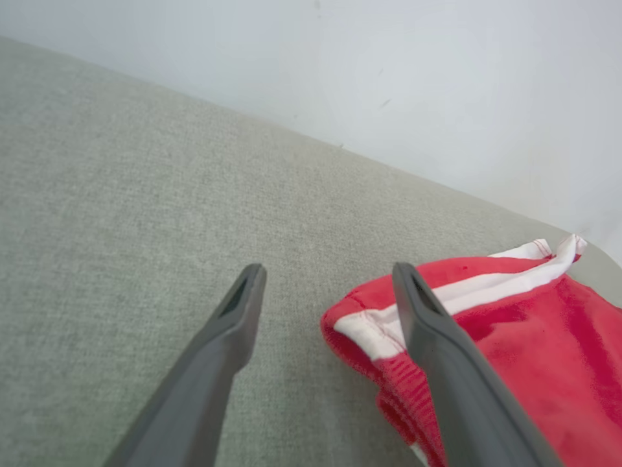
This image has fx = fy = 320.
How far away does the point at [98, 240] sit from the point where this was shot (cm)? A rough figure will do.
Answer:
13
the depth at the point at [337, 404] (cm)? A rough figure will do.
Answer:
13
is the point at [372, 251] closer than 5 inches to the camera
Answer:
no
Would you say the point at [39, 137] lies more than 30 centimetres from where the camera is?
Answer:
no
